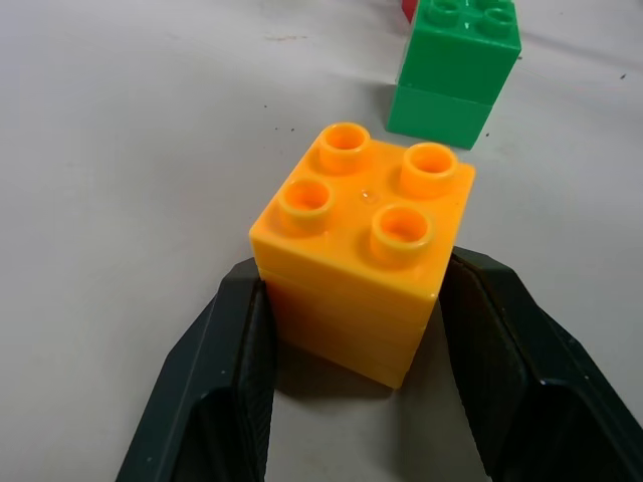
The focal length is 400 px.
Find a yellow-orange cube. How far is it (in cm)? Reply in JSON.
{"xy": [362, 252], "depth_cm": 6.9}
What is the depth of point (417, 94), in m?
0.127
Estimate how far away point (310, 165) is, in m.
0.084
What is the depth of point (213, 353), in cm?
6.2
